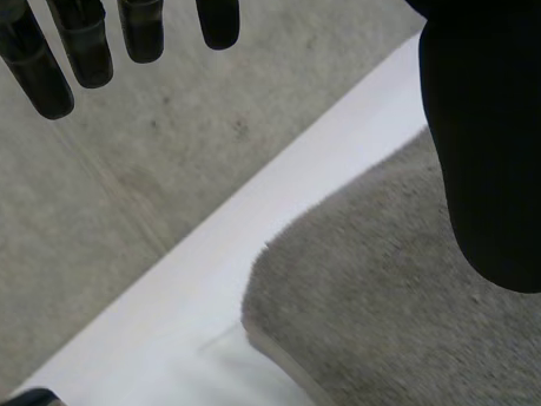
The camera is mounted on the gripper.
Looking through the camera, the white table seen at (209, 338) is about 14.5 inches away.
The spot at (158, 179) is at a depth of 25.1 inches.
The camera depth at the spot at (226, 354) is 13.2 inches.
Of the spot at (5, 274) and the spot at (430, 301), the more remote from the camera is the spot at (5, 274).
Out of the spot at (151, 120) and the spot at (368, 85), closest to the camera is the spot at (151, 120).
The Euclidean distance from the white table seen at (209, 338) to the spot at (5, 274) measures 12.1 inches.
From the lens, the spot at (265, 41) is about 29.2 inches away.
